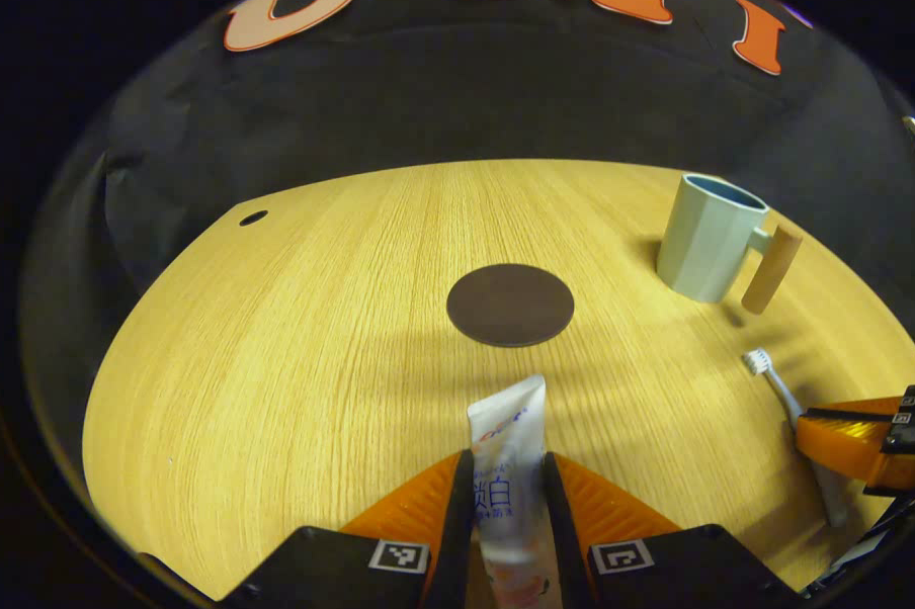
Operator: Sweeping across the image from its left edge, which of the white toothpaste tube or the pale blue cup would the gripper draw level with first?
Robot: The white toothpaste tube.
Operator: If you scanned the image starting at its left edge, which would you reach last, the pale blue cup or the white toothpaste tube?
Robot: The pale blue cup.
Operator: A rangefinder aimed at the white toothpaste tube accidentally measured the pale blue cup instead. Is the resulting reading for the white toothpaste tube too high or too low?
Robot: Too high.
Operator: Is `depth(the pale blue cup) - depth(the white toothpaste tube)` negative or positive?
Robot: Positive.
Operator: A scanner reads this picture one horizontal line at a time, beginning with the top line. Which of the white toothpaste tube or the pale blue cup does it reach first?
Robot: The pale blue cup.
Operator: A graduated filter darkens the photo progressively toward its bottom edge. Which of the white toothpaste tube or the pale blue cup gets darkened more?
Robot: The white toothpaste tube.
